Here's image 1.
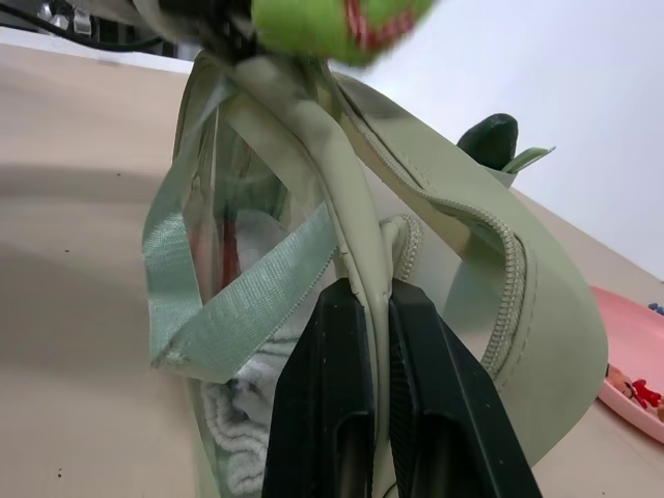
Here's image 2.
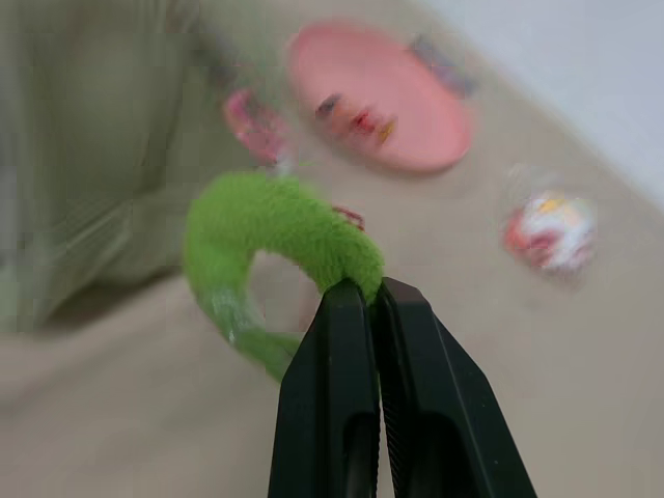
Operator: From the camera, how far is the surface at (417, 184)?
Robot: 14.7 in
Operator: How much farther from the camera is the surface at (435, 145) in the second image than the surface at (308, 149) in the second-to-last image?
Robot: 11.7 in
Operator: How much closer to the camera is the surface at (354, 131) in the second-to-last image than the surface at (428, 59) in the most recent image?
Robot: 17.2 in
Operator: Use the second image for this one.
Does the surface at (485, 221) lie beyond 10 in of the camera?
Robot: yes
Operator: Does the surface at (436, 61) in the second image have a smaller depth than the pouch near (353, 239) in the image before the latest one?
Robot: no
